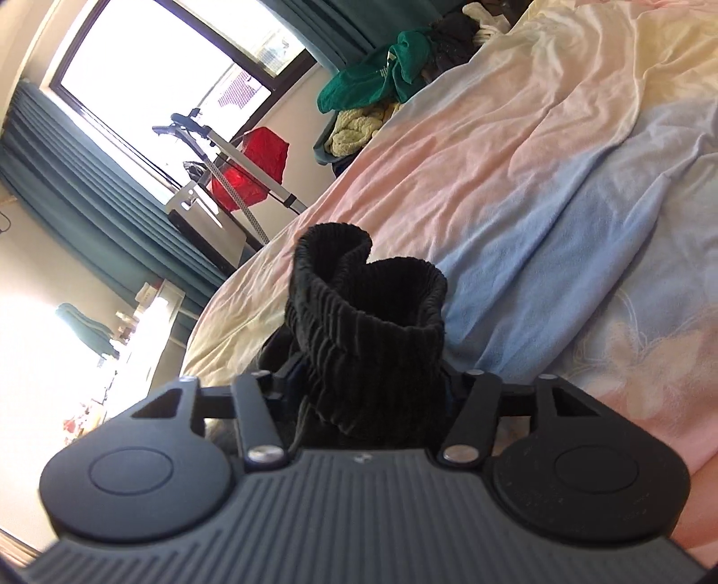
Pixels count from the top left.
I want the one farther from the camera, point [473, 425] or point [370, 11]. Point [370, 11]
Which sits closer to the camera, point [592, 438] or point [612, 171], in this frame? Point [592, 438]
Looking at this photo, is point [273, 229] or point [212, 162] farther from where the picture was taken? Point [273, 229]
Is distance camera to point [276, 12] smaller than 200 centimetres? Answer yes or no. Yes
